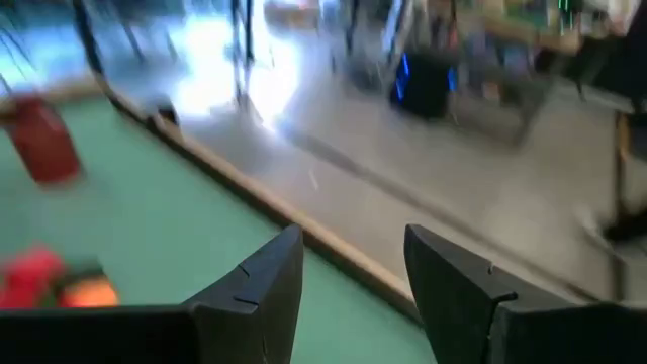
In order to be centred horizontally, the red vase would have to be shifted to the right.
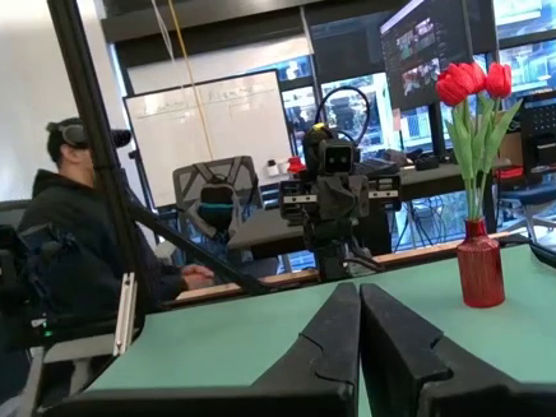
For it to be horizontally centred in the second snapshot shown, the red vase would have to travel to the left.
